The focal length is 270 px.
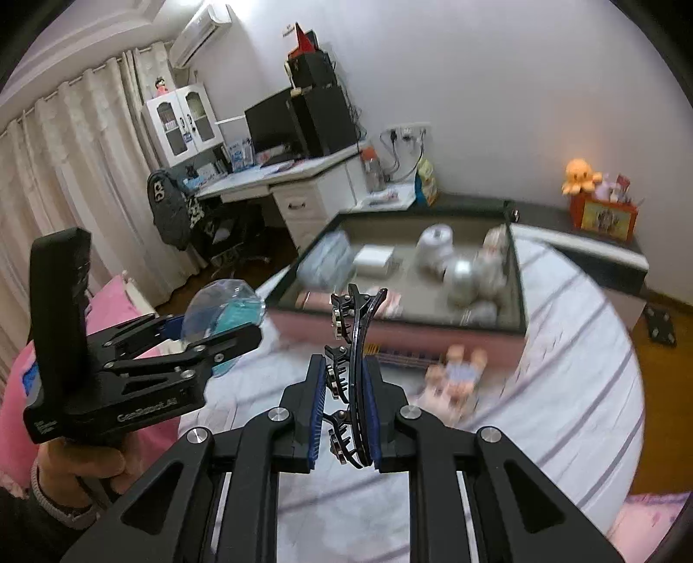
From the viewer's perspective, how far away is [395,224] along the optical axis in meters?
0.417

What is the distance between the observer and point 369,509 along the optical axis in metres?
0.156

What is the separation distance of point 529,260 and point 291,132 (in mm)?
1548

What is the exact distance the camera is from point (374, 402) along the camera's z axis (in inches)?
3.25

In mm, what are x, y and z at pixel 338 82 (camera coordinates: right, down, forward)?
(-20, -1189, 1127)

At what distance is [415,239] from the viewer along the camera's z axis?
0.415 meters

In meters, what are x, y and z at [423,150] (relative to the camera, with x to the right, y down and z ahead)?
(0.425, -0.761, 1.195)

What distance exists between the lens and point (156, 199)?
4.513 feet

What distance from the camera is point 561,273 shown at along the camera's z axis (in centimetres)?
26.9

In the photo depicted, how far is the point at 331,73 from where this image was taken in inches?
40.72

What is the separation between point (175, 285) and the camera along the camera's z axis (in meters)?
2.241

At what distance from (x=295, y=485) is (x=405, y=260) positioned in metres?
0.319

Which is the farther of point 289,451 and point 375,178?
point 375,178

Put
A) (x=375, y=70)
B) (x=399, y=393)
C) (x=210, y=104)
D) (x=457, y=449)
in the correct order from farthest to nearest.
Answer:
(x=210, y=104)
(x=375, y=70)
(x=399, y=393)
(x=457, y=449)

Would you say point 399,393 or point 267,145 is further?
point 267,145

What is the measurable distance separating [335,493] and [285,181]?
1281 mm

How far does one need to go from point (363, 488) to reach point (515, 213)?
1.137 meters

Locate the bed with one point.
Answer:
[577, 381]

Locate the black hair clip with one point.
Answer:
(352, 342)

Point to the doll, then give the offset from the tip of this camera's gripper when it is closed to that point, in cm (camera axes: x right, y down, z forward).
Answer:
[455, 381], offset (8.8, 3.0, 5.9)
